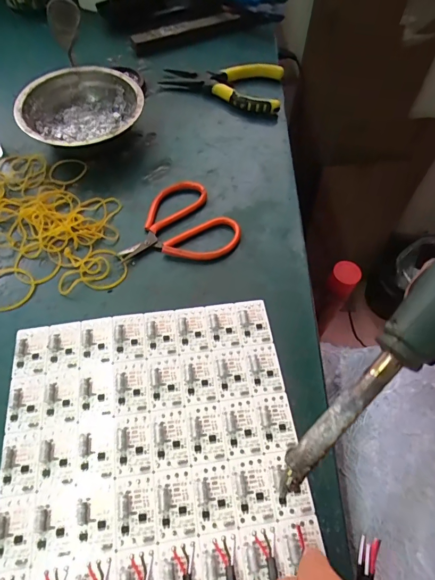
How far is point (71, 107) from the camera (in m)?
0.38
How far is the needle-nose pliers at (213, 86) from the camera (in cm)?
44.8
